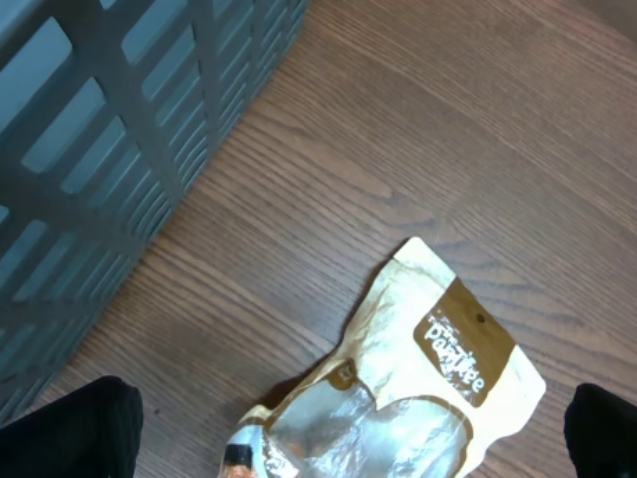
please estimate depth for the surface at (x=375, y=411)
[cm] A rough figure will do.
around 28 centimetres
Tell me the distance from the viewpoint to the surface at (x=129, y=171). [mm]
around 171 millimetres
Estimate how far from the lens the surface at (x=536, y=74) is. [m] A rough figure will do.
around 0.38 metres
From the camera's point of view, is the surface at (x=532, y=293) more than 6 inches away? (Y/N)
Y
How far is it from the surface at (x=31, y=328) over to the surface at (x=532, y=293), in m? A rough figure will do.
around 0.32 metres
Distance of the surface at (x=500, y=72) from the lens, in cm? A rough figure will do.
around 37 centimetres
